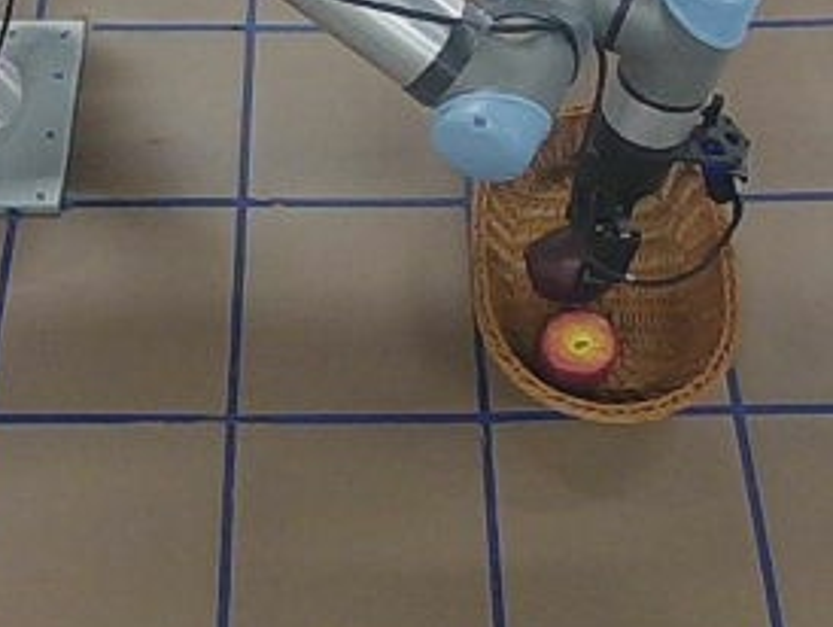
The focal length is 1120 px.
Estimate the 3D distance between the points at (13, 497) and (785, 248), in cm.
79.7
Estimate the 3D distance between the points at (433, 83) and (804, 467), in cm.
54.1
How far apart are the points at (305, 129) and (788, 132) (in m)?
0.525
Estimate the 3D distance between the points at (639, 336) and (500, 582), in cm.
27.2
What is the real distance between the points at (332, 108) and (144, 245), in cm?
25.9
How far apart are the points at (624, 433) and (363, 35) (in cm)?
49.2
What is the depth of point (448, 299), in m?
1.121
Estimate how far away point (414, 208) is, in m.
1.177
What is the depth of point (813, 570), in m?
0.985
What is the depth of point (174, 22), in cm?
130.1
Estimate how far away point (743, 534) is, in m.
1.003
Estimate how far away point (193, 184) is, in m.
1.189
